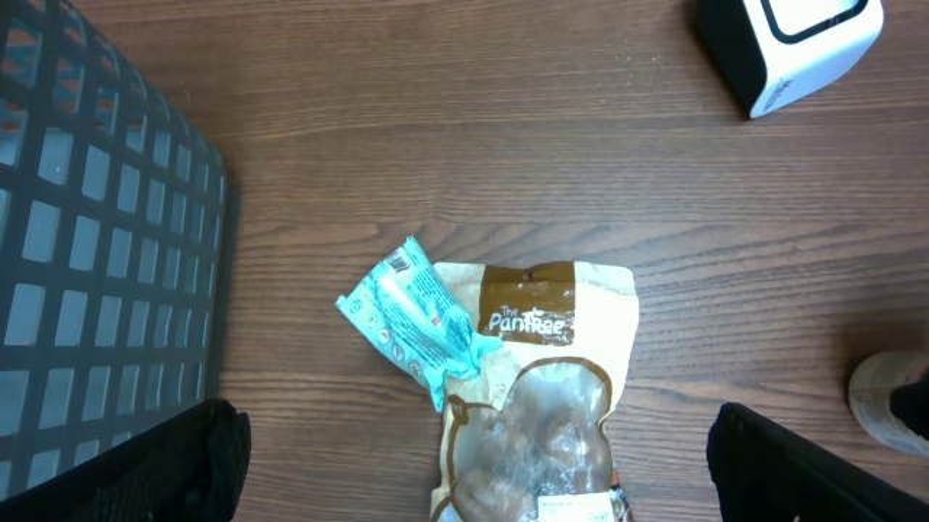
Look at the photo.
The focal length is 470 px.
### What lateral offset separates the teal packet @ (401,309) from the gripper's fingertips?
The sideways correction needed to align the end effector with the teal packet @ (401,309) is 0.045 meters to the left.

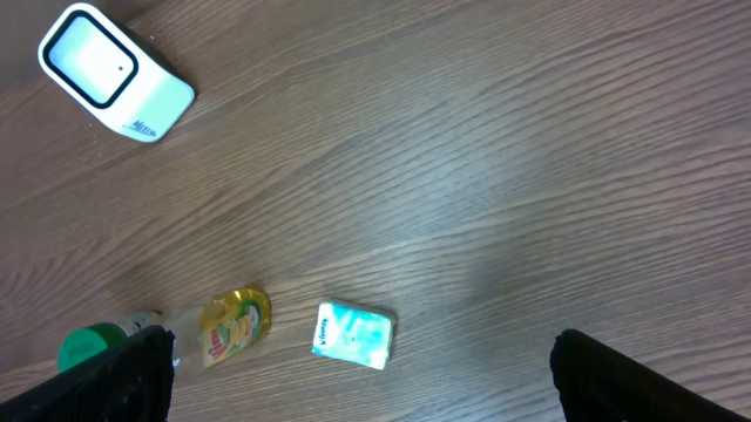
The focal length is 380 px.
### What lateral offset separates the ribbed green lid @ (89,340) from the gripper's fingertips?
The sideways correction needed to align the end effector with the ribbed green lid @ (89,340) is 0.279 meters to the left.

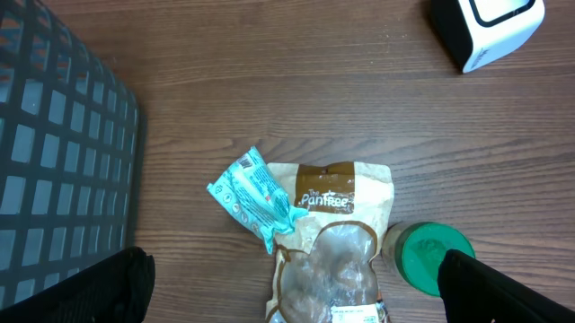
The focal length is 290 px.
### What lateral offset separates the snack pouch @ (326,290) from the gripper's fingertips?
The sideways correction needed to align the end effector with the snack pouch @ (326,290) is 0.041 meters to the right.

